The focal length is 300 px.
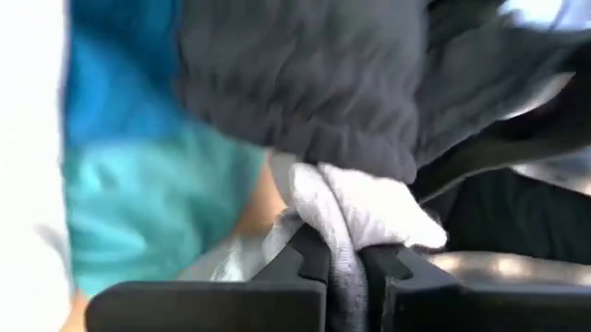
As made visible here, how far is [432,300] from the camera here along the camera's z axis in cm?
3.8

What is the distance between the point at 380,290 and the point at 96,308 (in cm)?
4.6

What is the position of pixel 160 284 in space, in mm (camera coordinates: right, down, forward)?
(-17, 14, 37)

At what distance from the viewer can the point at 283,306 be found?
3.5cm

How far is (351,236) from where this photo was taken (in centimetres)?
7.7

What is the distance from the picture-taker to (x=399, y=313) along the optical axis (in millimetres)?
47

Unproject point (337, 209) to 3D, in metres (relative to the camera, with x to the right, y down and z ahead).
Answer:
(0.011, 0.012, 0.086)

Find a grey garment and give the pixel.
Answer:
(305, 83)

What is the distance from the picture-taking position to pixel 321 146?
104 millimetres

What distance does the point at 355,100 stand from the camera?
10.9 centimetres

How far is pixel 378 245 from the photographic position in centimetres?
7.3

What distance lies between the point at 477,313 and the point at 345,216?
0.051 m

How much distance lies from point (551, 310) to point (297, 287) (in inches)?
1.15

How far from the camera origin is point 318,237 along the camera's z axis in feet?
0.255
